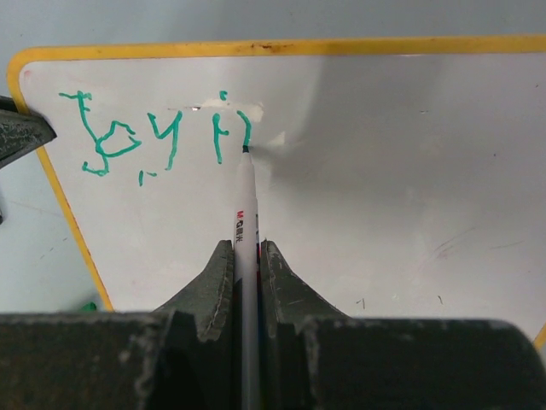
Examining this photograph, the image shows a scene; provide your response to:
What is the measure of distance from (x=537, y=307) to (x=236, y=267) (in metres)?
0.202

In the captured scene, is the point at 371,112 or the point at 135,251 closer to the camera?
the point at 371,112

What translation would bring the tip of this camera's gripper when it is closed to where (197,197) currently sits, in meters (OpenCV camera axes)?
(-0.032, -0.022, 0.052)

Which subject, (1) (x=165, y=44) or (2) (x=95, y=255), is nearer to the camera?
(1) (x=165, y=44)

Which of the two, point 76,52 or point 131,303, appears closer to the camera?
point 76,52

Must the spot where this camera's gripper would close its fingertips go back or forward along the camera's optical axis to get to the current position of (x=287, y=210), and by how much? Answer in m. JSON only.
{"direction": "forward", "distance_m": 0.050}

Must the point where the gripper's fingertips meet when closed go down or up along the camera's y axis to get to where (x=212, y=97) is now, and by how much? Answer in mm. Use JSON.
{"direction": "up", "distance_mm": 67}

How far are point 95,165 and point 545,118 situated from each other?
215 mm

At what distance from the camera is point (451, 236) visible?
0.197 metres

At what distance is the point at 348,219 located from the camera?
19.8 cm

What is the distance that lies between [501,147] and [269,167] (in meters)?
0.104

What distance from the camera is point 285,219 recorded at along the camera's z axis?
20.3 centimetres

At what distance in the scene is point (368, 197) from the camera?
0.189 meters

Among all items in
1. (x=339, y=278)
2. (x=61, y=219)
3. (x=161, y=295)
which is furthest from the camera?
(x=61, y=219)

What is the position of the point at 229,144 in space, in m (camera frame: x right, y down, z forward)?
(-0.021, -0.030, 0.180)

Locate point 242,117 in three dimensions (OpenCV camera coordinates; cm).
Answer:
(-1.4, -4.1, 17.1)

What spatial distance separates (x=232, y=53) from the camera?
155mm

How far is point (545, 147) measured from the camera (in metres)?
0.165

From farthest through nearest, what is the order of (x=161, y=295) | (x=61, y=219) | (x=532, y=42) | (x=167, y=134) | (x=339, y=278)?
(x=61, y=219), (x=161, y=295), (x=339, y=278), (x=167, y=134), (x=532, y=42)

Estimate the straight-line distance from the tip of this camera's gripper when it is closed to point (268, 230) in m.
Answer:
0.059

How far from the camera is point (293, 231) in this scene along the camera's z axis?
0.207m

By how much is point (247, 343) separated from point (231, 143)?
11.7 centimetres

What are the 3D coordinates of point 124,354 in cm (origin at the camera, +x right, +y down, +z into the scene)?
(-1.3, 1.3, 3.1)

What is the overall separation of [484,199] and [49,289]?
0.342 meters

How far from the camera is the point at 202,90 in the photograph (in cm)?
16.5

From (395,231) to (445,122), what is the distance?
0.204 feet

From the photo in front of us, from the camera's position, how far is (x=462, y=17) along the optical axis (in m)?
0.341
